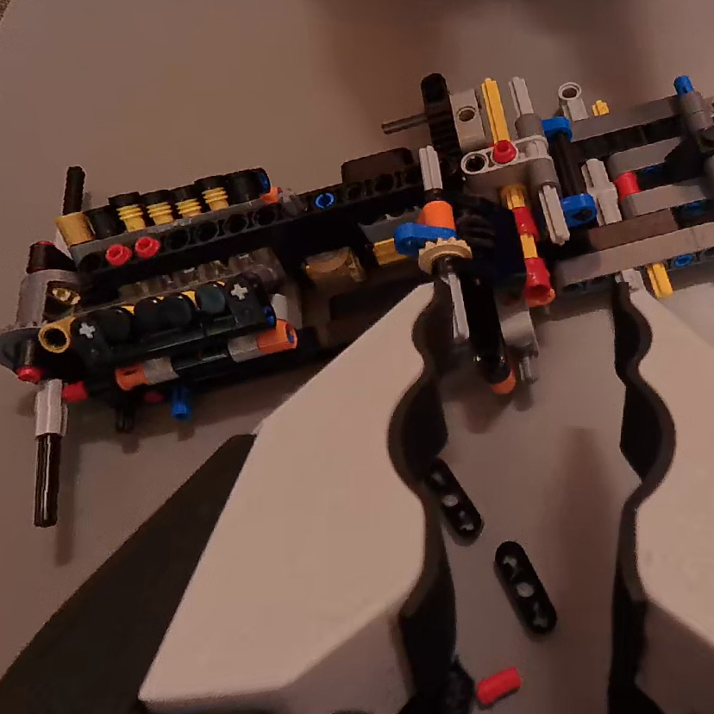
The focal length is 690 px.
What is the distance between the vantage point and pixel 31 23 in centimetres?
30.9

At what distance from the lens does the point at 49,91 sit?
0.291 meters

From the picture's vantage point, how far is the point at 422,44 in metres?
0.244

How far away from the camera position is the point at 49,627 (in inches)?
3.08

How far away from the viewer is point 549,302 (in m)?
0.192

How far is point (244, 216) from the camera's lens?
19.6 centimetres

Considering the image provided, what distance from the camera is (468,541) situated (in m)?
0.176

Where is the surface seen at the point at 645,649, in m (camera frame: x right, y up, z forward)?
(0.030, -0.031, 0.067)

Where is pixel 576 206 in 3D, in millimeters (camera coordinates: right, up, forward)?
(58, 39, 171)

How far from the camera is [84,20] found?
30.1cm

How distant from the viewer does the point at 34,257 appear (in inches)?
8.94
